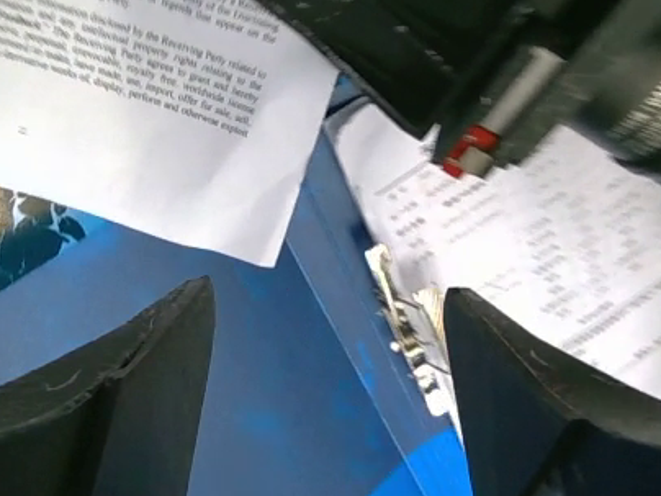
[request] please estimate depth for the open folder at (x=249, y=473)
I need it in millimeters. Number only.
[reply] 350
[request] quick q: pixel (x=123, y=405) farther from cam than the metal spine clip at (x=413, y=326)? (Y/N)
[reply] N
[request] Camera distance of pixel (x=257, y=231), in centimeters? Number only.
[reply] 27
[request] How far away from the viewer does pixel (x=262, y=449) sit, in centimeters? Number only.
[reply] 35
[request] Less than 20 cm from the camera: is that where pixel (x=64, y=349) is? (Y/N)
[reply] N
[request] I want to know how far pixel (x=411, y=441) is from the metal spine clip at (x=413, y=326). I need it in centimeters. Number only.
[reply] 9
